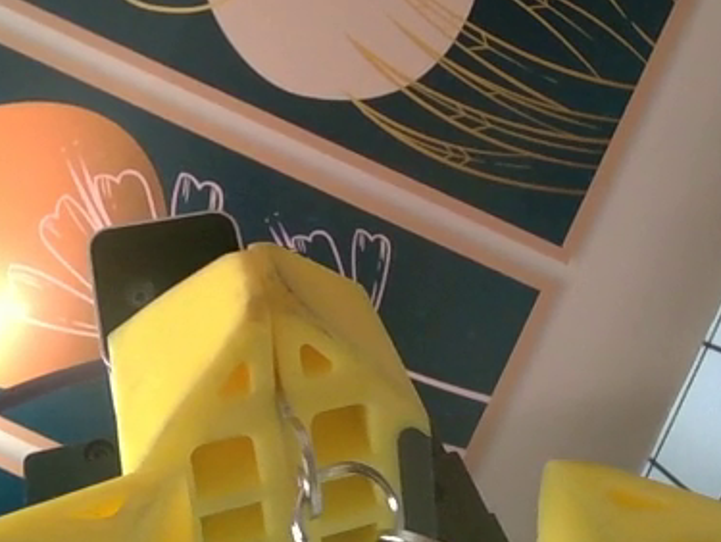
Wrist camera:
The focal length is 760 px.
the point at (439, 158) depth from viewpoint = 66.9 cm
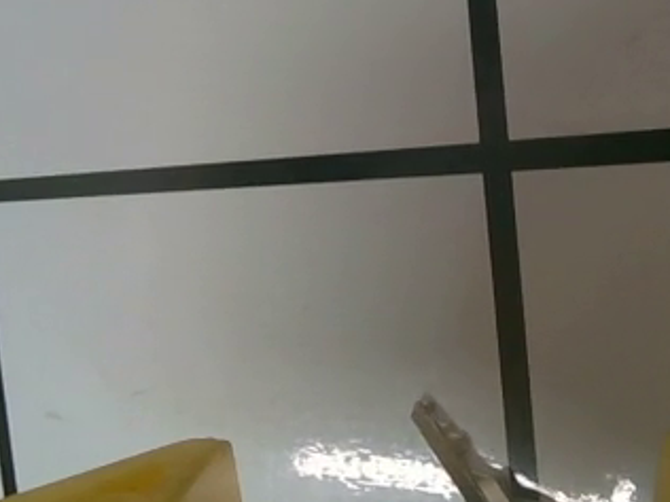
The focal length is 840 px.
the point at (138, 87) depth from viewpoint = 13.3 cm
